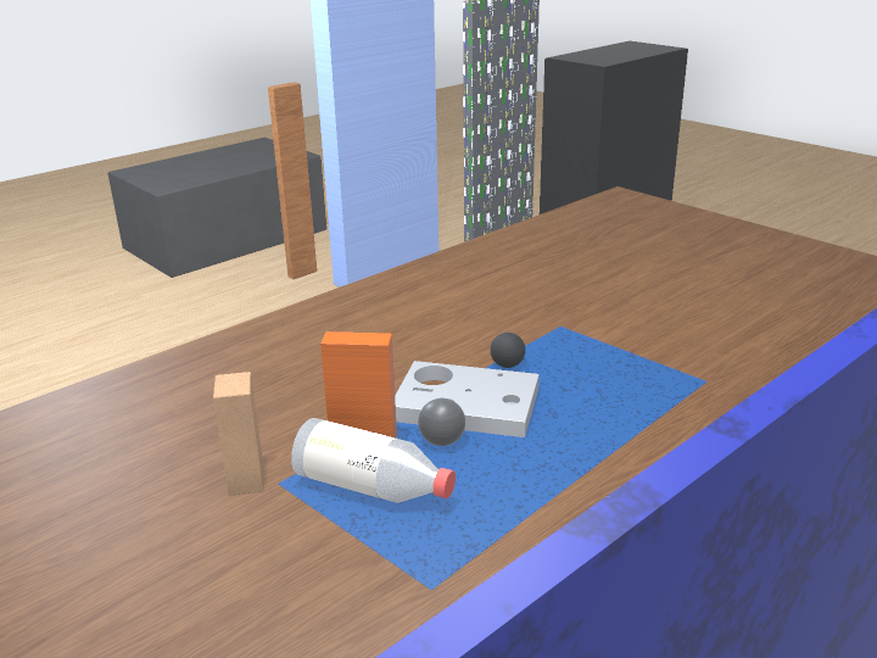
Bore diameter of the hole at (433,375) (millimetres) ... 52
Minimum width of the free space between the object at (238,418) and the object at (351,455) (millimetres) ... 34
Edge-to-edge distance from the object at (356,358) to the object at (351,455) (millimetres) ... 8
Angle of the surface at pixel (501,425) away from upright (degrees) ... 1
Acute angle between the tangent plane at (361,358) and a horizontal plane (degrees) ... 90
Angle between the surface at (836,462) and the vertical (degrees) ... 0
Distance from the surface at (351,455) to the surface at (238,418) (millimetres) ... 126
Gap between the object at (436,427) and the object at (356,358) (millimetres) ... 26
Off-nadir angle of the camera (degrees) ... 63
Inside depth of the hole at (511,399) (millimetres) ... 11
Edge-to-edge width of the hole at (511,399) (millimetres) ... 23
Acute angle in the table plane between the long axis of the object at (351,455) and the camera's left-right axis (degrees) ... 25
